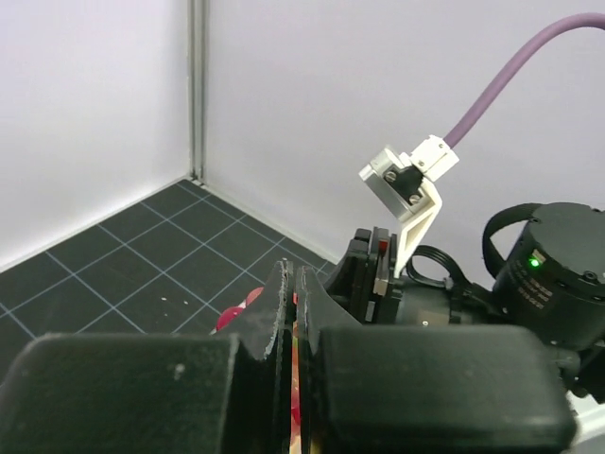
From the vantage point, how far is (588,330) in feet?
0.586

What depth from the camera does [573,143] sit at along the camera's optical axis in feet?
1.669

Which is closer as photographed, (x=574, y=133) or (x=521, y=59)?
(x=521, y=59)

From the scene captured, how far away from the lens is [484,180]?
1.958 feet

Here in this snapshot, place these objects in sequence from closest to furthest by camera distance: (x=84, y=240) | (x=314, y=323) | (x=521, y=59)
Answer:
1. (x=314, y=323)
2. (x=521, y=59)
3. (x=84, y=240)

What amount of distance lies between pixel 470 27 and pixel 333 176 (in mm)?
342

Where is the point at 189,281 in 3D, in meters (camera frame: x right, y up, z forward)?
(-0.207, -0.095, 0.675)

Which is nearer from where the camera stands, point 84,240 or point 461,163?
point 461,163

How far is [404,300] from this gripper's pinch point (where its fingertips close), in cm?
10.0

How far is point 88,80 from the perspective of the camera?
24.46 inches

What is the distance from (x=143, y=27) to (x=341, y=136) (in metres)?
0.409

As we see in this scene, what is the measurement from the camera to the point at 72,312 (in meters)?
0.585

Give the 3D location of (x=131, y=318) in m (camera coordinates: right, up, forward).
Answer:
(-0.278, -0.144, 0.598)

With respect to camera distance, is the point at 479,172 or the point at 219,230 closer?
the point at 479,172

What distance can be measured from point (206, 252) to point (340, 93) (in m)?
0.394

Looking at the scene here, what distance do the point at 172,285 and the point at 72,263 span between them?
0.184 m

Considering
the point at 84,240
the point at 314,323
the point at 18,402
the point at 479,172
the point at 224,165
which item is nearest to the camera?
the point at 18,402

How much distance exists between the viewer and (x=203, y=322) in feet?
2.017

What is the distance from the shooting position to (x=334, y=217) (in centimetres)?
80.1

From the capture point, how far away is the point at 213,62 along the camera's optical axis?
77.3 cm

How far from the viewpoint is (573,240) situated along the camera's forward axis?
17.2 cm

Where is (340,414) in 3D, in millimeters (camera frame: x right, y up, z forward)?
(3, -15, 30)

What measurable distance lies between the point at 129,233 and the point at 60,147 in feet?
0.645

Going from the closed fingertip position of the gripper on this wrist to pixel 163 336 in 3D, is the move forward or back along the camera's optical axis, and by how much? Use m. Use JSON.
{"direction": "back", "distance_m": 0.115}

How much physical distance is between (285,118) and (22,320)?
565 millimetres

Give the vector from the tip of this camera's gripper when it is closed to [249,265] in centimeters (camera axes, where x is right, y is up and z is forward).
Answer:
(-10.3, -5.3, 58.2)

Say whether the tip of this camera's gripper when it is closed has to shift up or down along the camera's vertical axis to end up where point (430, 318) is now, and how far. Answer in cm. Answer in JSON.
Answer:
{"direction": "down", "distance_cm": 3.4}
